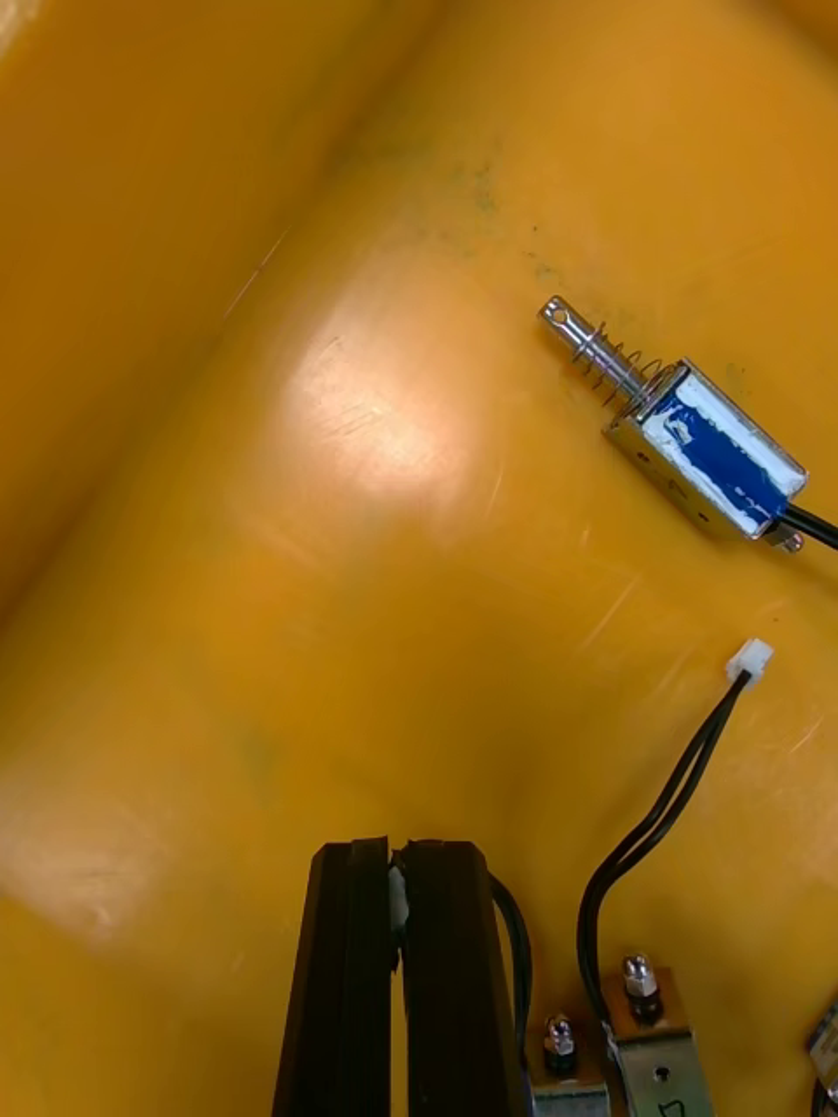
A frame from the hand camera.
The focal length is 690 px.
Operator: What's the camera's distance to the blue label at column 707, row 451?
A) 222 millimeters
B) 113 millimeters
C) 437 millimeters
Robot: B) 113 millimeters
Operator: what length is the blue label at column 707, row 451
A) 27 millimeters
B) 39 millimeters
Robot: A) 27 millimeters
